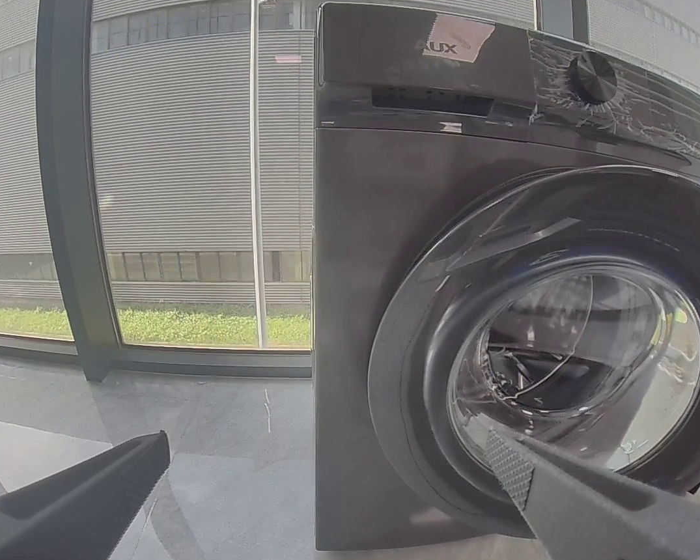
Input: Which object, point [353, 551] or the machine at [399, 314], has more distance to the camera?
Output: The more distant is point [353, 551].
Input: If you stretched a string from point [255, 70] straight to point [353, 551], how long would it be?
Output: Close to 114.6 centimetres.
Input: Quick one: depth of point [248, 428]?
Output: I'd say 84.2 centimetres.
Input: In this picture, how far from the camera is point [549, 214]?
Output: It's roughly 30.8 centimetres from the lens.
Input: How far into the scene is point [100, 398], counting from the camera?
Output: Maybe 86.0 centimetres.
